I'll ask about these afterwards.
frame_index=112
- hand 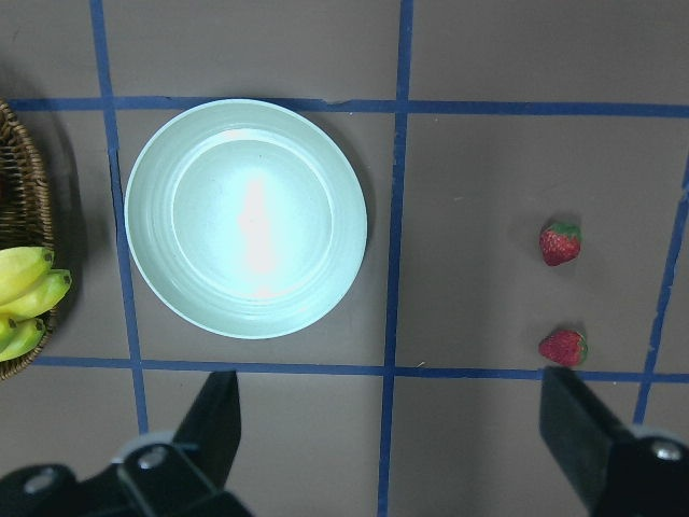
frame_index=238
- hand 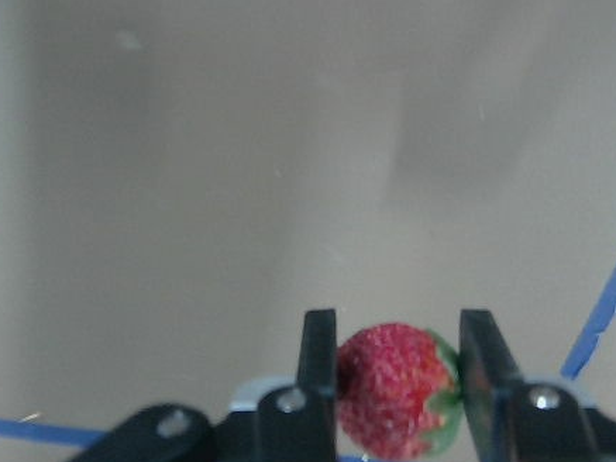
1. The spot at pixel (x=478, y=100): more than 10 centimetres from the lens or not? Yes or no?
Yes.
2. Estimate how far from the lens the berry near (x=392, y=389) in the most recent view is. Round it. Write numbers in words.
Sixteen centimetres.
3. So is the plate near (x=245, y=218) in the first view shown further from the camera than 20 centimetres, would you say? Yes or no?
Yes.
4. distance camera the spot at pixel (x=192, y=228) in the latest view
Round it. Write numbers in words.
Twenty-three centimetres.
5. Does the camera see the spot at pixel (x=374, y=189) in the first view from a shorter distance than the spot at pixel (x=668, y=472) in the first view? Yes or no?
No.
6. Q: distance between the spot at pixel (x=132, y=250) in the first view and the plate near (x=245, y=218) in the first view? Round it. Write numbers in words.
Nine centimetres.
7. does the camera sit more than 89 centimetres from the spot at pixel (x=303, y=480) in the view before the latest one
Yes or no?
No.
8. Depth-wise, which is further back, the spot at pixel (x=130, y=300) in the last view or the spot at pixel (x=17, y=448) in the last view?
The spot at pixel (x=17, y=448) in the last view.
